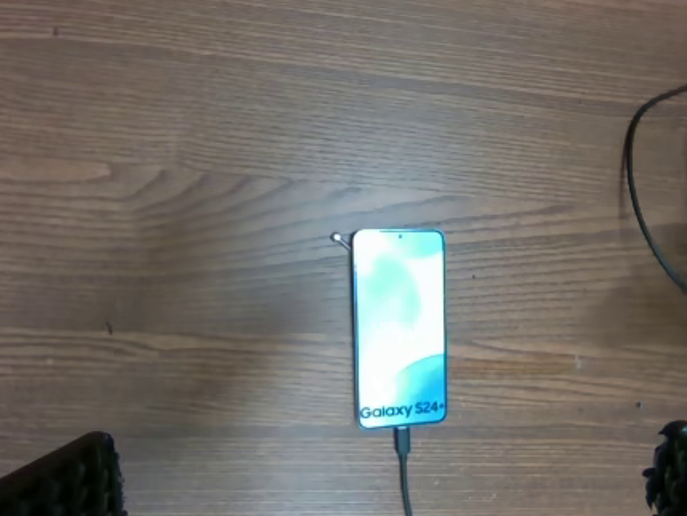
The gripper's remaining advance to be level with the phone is 286 mm.
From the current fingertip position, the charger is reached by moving 30 mm right, 290 mm down and 231 mm forward.
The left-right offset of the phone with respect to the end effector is 24 mm right.
